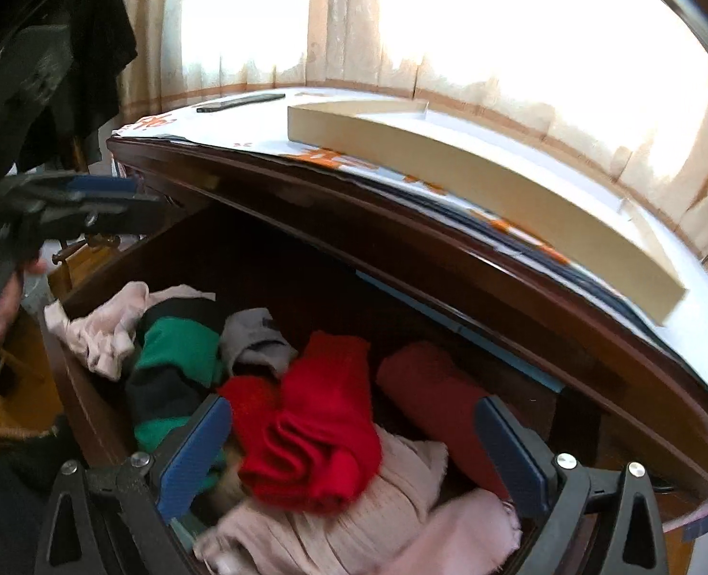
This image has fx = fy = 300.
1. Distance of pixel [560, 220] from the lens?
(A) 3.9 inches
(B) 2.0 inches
A
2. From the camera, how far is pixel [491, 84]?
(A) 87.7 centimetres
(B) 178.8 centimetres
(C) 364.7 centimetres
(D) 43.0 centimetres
D
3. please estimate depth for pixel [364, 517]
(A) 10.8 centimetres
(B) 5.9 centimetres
A
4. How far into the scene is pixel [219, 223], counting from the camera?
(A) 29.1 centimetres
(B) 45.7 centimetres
A
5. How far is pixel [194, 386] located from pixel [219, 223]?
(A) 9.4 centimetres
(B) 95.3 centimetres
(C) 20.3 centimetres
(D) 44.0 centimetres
C
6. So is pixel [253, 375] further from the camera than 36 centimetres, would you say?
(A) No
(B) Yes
A
